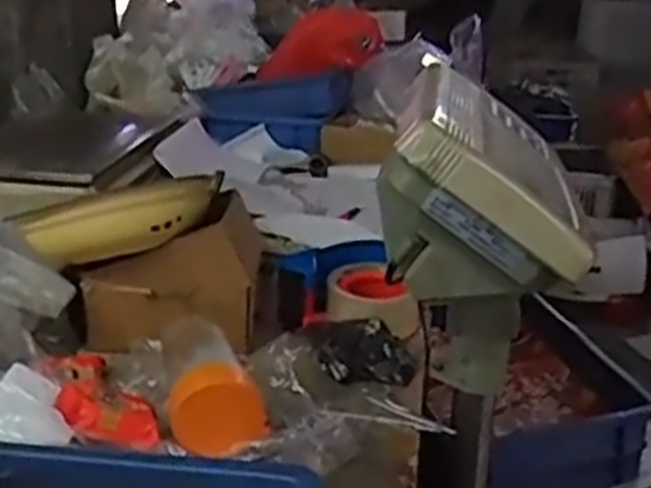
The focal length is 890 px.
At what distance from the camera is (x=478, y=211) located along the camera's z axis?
0.625 meters

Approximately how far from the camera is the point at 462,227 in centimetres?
63.8

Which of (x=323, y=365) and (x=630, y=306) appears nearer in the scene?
(x=323, y=365)

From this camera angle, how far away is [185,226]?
845 mm

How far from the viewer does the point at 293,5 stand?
2.852 m

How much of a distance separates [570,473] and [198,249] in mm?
673

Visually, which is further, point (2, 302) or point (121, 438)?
point (2, 302)

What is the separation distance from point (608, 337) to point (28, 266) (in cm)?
210.1

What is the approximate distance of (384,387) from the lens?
827 mm

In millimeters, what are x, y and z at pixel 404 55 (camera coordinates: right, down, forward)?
(170, -404, 1913)

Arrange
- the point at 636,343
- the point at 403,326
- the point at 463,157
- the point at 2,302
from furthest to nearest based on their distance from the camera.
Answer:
1. the point at 636,343
2. the point at 403,326
3. the point at 2,302
4. the point at 463,157

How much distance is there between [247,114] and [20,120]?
0.424 metres

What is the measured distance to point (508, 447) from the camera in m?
1.194

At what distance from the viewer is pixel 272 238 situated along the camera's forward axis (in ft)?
3.791

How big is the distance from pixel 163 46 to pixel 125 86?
0.192 meters

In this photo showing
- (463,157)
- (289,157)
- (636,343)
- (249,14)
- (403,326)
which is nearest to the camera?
(463,157)

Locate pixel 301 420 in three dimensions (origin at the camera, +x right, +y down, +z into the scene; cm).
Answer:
(-2.0, 14.7, 74.4)

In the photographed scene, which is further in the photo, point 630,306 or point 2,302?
point 630,306

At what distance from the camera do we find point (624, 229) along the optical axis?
269.8 cm

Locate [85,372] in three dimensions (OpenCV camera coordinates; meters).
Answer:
(-0.220, 0.118, 0.814)

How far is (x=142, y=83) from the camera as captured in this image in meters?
1.723

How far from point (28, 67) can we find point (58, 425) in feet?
4.061

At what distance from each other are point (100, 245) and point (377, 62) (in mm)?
1161
